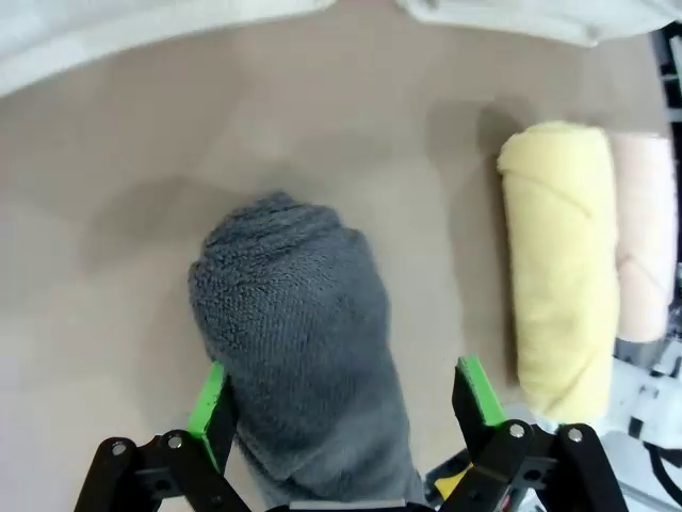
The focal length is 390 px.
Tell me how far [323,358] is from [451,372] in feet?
0.506

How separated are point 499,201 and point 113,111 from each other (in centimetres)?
24.0

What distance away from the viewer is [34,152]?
12.7 centimetres

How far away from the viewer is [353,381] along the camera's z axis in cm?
13.7

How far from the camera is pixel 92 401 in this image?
0.494ft

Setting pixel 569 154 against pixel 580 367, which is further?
pixel 580 367

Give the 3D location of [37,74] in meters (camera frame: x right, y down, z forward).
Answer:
(-0.136, -0.084, 0.120)

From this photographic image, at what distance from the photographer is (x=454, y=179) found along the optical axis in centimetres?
23.1

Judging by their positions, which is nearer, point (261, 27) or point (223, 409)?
point (223, 409)

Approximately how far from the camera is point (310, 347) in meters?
0.126

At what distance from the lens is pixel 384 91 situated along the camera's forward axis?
0.662 feet

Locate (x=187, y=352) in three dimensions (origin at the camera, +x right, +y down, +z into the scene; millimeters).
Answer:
(-73, 43, 171)

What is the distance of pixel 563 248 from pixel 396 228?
0.104 metres

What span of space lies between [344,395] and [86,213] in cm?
13.2

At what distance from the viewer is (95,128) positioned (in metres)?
0.140

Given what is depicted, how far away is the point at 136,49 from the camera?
0.142 m

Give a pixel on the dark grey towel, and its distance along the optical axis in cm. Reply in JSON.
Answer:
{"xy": [299, 353], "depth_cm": 12.5}

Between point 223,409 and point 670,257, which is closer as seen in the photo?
point 223,409

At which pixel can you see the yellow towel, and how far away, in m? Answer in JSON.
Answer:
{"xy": [559, 300], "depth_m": 0.218}
